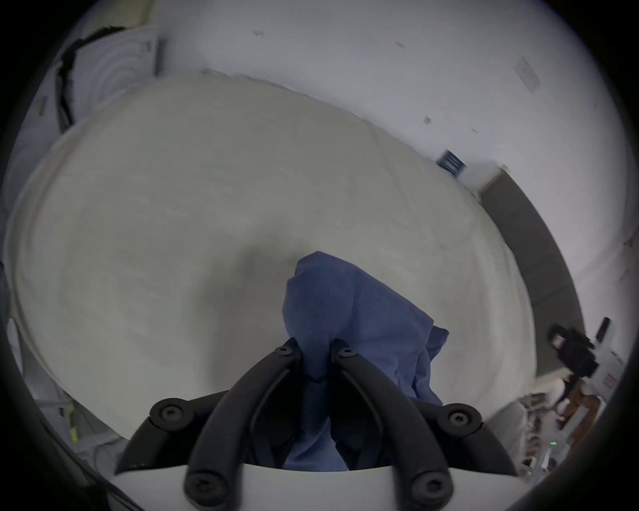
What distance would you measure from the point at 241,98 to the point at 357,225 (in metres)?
0.54

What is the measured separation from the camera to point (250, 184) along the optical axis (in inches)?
10.02

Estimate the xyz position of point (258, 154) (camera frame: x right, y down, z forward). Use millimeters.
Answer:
(-109, -181, 294)

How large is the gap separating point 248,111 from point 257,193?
0.32 metres

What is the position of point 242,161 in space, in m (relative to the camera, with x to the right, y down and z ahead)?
(-0.128, -0.156, 0.271)

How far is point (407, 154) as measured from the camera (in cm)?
67.9

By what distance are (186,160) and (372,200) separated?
1.124 ft

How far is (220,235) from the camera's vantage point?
0.667 ft

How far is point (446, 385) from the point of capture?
220 mm

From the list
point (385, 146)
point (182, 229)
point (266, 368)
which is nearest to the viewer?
point (266, 368)

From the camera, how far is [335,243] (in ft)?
0.86

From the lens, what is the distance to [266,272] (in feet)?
0.67

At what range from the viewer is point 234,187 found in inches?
9.51

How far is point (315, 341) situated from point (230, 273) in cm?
13.1

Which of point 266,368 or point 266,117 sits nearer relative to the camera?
point 266,368

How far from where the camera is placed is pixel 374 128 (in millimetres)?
705

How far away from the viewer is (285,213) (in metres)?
0.25

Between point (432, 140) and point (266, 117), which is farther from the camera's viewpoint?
point (432, 140)

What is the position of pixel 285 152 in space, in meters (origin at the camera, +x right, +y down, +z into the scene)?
(-0.066, -0.199, 0.323)

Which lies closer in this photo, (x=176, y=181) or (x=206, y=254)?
(x=206, y=254)

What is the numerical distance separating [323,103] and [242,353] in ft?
2.96

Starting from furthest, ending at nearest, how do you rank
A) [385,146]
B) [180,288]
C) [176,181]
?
[385,146] → [176,181] → [180,288]

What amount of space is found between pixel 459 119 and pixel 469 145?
184 millimetres
